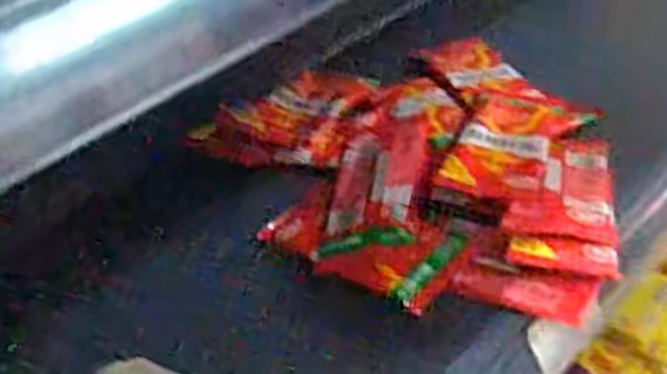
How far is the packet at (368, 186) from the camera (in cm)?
71.1
